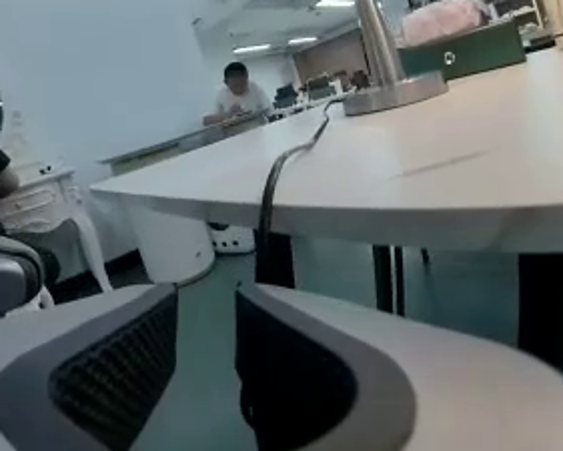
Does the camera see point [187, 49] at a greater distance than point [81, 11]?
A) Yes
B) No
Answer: A)
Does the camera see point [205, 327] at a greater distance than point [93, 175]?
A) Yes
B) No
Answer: B)
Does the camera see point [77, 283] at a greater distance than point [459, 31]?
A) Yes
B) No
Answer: A)
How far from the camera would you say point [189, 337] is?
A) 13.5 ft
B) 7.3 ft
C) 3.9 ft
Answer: C)
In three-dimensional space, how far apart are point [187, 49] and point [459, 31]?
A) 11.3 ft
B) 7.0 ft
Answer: B)
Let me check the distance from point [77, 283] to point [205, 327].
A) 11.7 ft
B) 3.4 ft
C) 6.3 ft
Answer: B)
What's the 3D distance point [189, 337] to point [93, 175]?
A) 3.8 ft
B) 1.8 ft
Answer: A)
